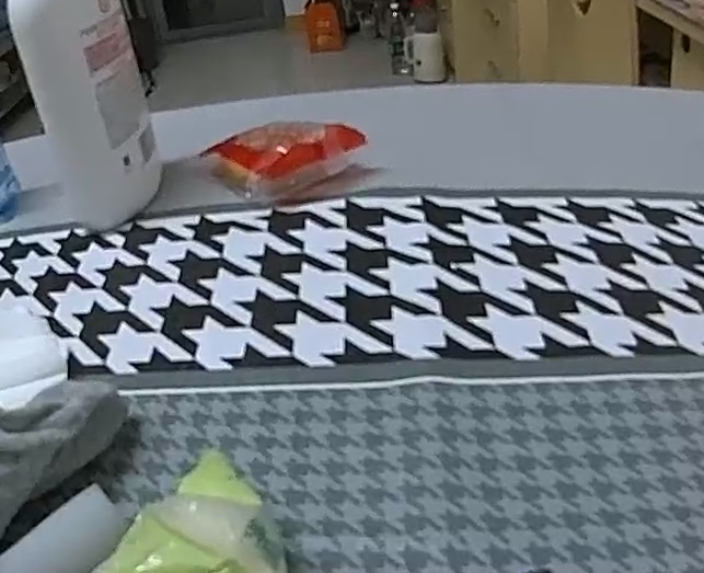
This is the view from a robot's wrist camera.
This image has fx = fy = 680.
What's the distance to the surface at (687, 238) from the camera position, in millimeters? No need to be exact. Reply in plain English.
From where the picture was taken, the surface at (687, 238) is about 285 mm away.
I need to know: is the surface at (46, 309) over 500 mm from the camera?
no
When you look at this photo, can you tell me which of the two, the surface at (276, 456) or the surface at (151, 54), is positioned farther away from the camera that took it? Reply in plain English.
Between the surface at (276, 456) and the surface at (151, 54), the more distant from the lens is the surface at (151, 54).
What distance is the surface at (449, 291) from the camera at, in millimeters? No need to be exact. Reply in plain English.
The camera's distance to the surface at (449, 291) comes out to 259 mm.
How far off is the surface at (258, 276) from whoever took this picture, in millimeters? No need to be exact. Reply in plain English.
As far as I can tell, the surface at (258, 276) is 278 mm from the camera.
